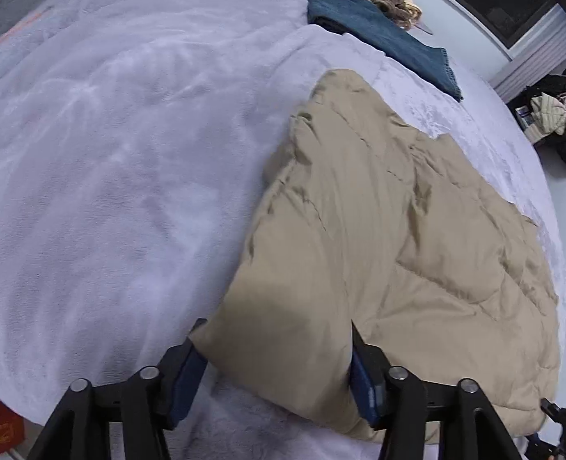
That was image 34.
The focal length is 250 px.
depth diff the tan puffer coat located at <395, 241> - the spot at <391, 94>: -16.4 centimetres
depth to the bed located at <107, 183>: 14.2 centimetres
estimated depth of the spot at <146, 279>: 13.2 centimetres
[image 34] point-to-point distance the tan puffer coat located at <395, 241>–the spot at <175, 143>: 17.7 centimetres
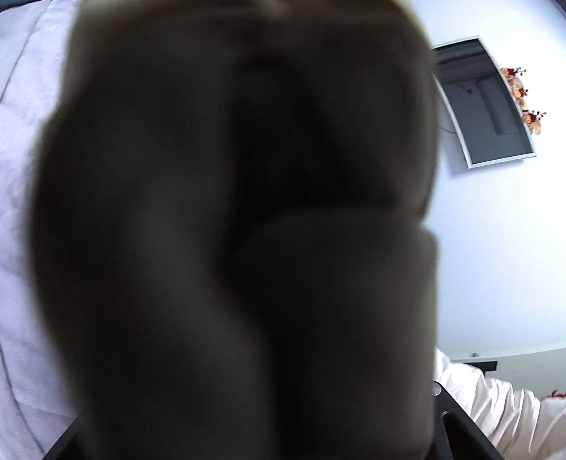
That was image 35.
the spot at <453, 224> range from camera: 121.5 centimetres
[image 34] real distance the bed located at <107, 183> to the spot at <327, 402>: 18.5 centimetres
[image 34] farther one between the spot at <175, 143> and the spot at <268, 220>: the spot at <175, 143>
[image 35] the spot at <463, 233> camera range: 118.1 centimetres
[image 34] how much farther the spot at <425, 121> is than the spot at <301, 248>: 23.2 centimetres
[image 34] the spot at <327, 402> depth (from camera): 8.9 centimetres
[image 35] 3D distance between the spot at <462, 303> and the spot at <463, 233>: 41.9 centimetres
